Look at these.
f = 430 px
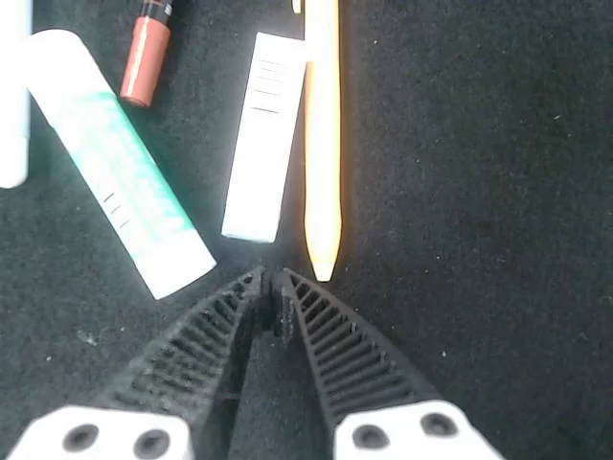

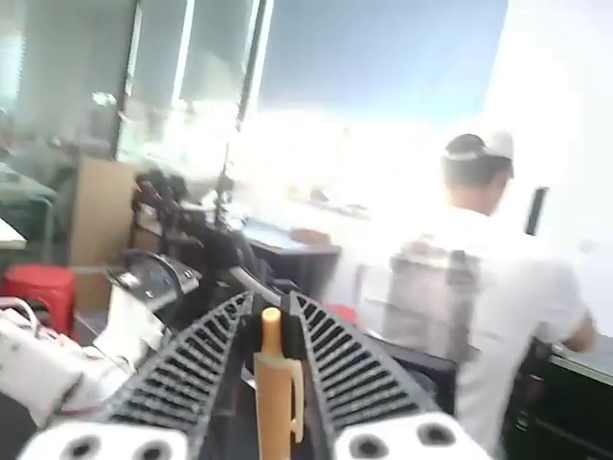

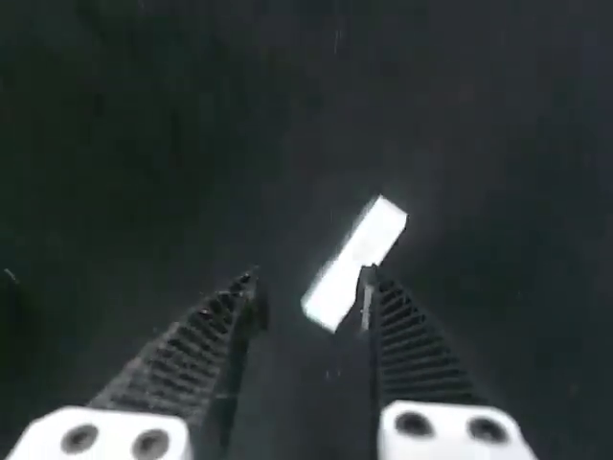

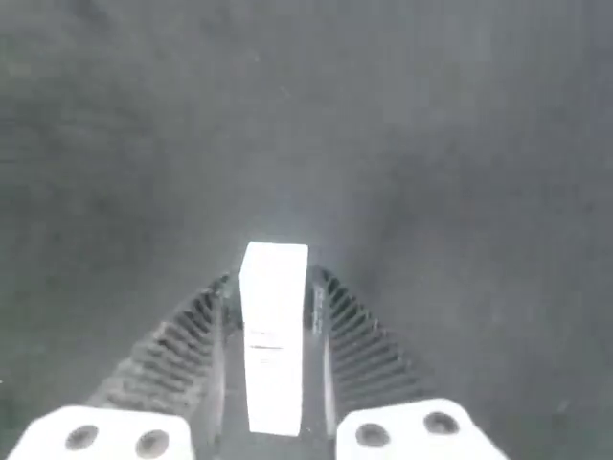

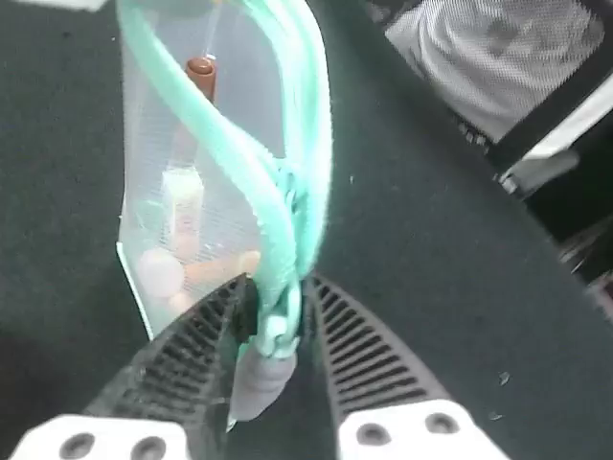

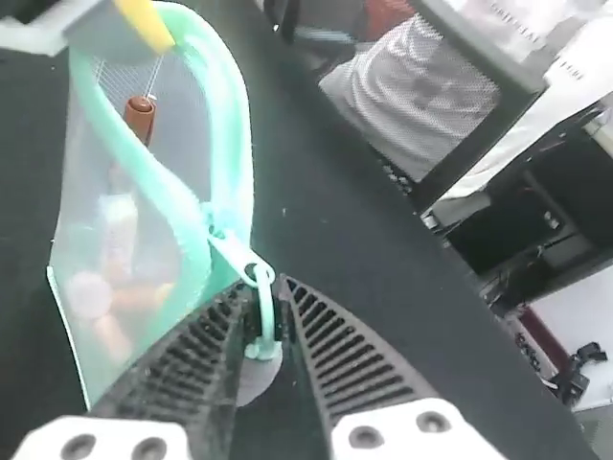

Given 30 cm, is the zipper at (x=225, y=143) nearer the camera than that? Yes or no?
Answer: yes
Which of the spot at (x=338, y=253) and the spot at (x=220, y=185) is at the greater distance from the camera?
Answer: From the camera's viewpoint, the farther of the spot at (x=338, y=253) and the spot at (x=220, y=185) is the spot at (x=338, y=253).
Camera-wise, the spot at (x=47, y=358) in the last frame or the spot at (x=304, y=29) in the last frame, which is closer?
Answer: In the comparison between the spot at (x=47, y=358) in the last frame and the spot at (x=304, y=29) in the last frame, the closer to the camera is the spot at (x=47, y=358) in the last frame.
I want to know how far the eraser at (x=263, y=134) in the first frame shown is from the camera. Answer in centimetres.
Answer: The estimated depth of the eraser at (x=263, y=134) in the first frame shown from the camera is 14.4 cm.
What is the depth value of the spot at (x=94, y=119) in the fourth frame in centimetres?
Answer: Relative to the camera, the spot at (x=94, y=119) in the fourth frame sits at a depth of 19.6 cm.
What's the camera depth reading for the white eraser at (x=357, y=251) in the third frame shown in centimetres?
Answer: Relative to the camera, the white eraser at (x=357, y=251) in the third frame shown sits at a depth of 20.1 cm.
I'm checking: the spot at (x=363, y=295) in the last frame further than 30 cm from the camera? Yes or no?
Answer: yes
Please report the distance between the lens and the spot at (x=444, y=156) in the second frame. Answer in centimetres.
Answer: The range from the camera to the spot at (x=444, y=156) in the second frame is 104.7 cm.
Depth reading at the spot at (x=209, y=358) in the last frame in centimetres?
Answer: The z-distance from the camera to the spot at (x=209, y=358) in the last frame is 9.6 cm.
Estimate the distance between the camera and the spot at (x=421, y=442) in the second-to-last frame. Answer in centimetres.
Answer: From the look of it, the spot at (x=421, y=442) in the second-to-last frame is 7.5 cm from the camera.
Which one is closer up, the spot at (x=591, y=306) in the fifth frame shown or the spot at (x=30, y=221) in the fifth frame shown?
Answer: The spot at (x=591, y=306) in the fifth frame shown and the spot at (x=30, y=221) in the fifth frame shown differ in depth, and the closer of them is the spot at (x=30, y=221) in the fifth frame shown.
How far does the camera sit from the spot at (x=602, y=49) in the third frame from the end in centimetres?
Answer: The photo places the spot at (x=602, y=49) in the third frame from the end at a depth of 19.3 cm.
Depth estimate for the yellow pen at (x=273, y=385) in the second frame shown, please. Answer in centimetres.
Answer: The photo places the yellow pen at (x=273, y=385) in the second frame shown at a depth of 13.1 cm.
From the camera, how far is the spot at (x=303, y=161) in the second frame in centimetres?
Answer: The spot at (x=303, y=161) in the second frame sits 284.6 cm from the camera.
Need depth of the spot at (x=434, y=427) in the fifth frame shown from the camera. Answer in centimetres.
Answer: The spot at (x=434, y=427) in the fifth frame shown is at a depth of 7.9 cm.
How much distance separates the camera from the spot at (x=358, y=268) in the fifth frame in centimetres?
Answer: The camera is separated from the spot at (x=358, y=268) in the fifth frame by 34.9 cm.
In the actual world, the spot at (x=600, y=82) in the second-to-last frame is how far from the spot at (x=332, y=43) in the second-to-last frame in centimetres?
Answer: The spot at (x=332, y=43) in the second-to-last frame lies at a distance from the spot at (x=600, y=82) in the second-to-last frame of about 31.2 cm.
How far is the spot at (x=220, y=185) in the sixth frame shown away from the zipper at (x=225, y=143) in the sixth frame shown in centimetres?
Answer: The direct distance between the spot at (x=220, y=185) in the sixth frame shown and the zipper at (x=225, y=143) in the sixth frame shown works out to 1.6 cm.
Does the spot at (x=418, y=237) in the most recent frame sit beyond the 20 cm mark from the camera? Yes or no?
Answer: yes
